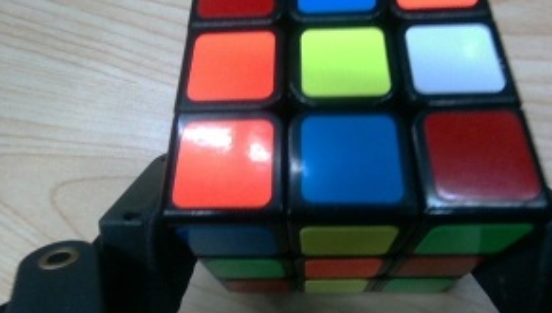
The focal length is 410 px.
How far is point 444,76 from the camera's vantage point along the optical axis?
6.4 centimetres

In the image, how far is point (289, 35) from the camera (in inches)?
2.79

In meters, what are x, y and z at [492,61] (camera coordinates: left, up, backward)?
(-0.035, 0.015, -0.065)

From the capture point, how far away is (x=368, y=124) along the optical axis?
0.061 m

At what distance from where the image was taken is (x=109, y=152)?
0.132 metres

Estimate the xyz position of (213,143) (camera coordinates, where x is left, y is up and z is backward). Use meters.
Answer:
(0.009, 0.002, -0.062)

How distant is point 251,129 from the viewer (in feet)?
0.206

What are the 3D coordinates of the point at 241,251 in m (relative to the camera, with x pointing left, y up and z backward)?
(0.006, -0.016, -0.068)

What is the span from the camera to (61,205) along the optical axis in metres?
0.124

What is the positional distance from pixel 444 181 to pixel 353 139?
0.014m

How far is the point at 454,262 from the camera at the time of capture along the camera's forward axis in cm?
7.2

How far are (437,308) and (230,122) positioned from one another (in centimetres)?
7.5

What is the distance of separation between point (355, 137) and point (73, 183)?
0.100m

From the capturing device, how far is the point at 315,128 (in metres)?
0.062

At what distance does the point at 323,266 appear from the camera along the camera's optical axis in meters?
0.075

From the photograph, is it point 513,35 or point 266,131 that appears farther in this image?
point 513,35

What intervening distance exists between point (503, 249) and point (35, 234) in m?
0.120

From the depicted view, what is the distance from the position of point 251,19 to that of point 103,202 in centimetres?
7.9

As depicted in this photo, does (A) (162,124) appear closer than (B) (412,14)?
No

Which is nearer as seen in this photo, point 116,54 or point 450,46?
point 450,46
